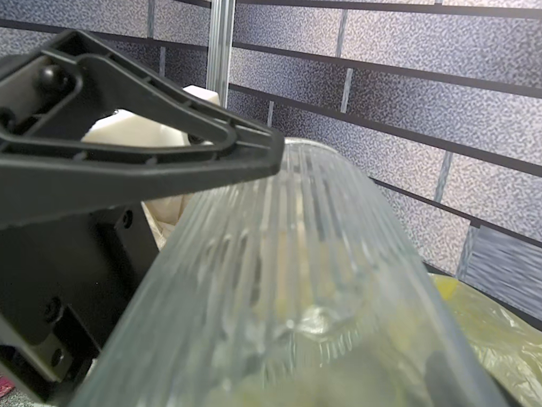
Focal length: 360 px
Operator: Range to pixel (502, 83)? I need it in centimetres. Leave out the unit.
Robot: 43.8
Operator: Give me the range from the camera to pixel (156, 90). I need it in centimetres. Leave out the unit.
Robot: 11.0
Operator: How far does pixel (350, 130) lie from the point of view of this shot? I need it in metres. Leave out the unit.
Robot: 0.600
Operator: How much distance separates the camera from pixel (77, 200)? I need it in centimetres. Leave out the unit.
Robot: 8.6
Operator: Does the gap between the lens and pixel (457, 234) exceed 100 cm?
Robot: nope
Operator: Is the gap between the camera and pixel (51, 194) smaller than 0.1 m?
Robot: yep
